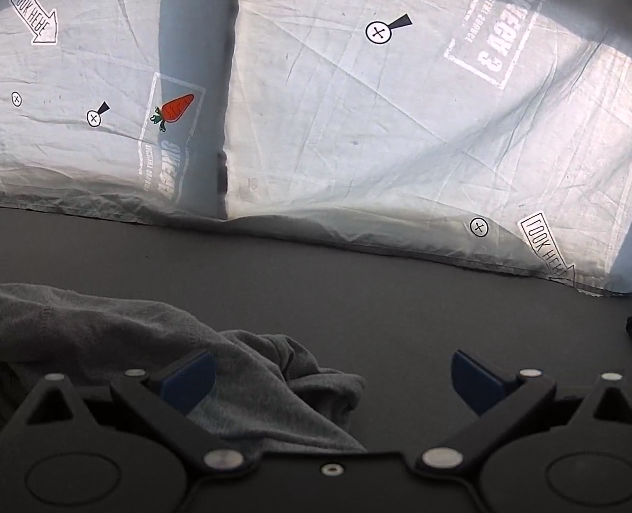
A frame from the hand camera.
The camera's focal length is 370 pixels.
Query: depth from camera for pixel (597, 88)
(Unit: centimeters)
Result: Roughly 34.7 cm
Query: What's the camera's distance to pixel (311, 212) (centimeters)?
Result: Roughly 49.5 cm
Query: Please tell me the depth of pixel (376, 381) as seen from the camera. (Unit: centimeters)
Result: Roughly 30.9 cm
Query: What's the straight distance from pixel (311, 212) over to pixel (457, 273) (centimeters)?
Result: Roughly 21.2 cm
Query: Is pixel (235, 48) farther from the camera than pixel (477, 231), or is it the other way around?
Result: Pixel (477, 231)
